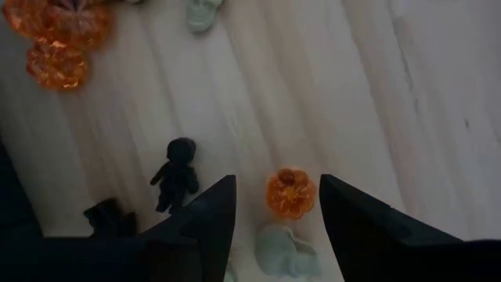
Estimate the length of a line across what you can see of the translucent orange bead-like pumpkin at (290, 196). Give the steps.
Actual span ~ 2.3 cm
Opposite edges: (289, 218), (293, 169)
Span in the image = sqrt((293 - 289)**2 + (218 - 169)**2) = 49 px
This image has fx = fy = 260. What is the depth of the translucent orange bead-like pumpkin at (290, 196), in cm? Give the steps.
Distance from the camera = focal length * actual span / span in the image = 260 * 2.3 / 49 = 12.2 cm
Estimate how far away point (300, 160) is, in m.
0.126
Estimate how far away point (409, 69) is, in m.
0.126
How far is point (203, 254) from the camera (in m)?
0.063
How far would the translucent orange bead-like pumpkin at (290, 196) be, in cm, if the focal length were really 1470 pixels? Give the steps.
Distance from the camera = focal length * actual span / span in the image = 1470 * 2.3 / 49 = 69.0 cm
